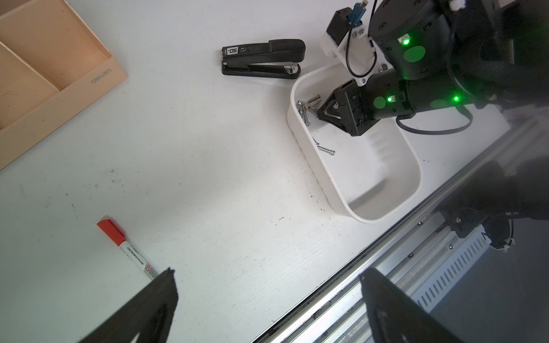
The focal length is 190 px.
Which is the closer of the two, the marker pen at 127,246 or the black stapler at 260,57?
The marker pen.
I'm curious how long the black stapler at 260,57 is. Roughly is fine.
15 cm.
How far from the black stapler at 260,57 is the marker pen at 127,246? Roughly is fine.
35 cm.
